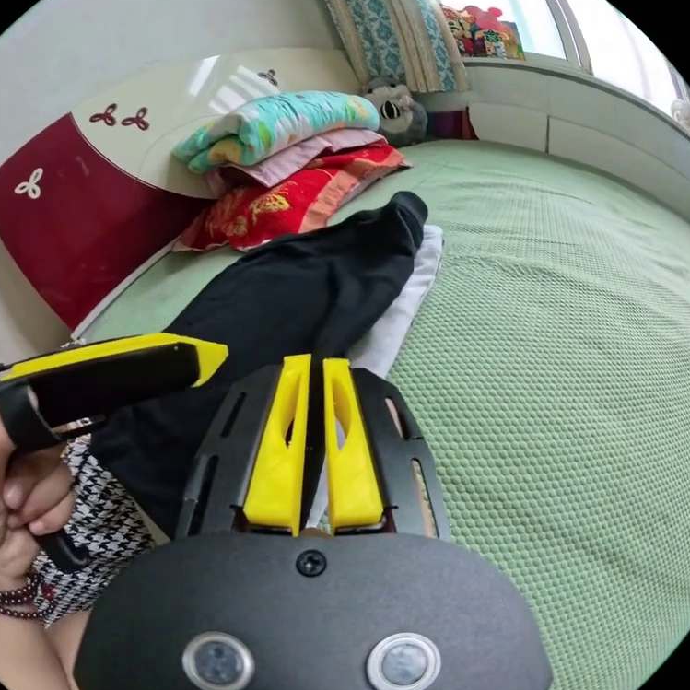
[request] Please estimate how far the point at (508, 531) lies from the point at (454, 440). Measure in m. Use a full sentence.
[reply] A string stretched from the point at (508, 531) to the point at (454, 440) would measure 0.083 m.
[request] From the camera, how far is the point at (248, 203)? Measure in m. Use a full sentence.
[reply] The estimated depth of the point at (248, 203) from the camera is 0.527 m.
[request] Who's closer to the camera, the point at (186, 566) or the point at (454, 440)? Use a full sentence.
[reply] Between the point at (186, 566) and the point at (454, 440), the lens is nearest to the point at (186, 566).
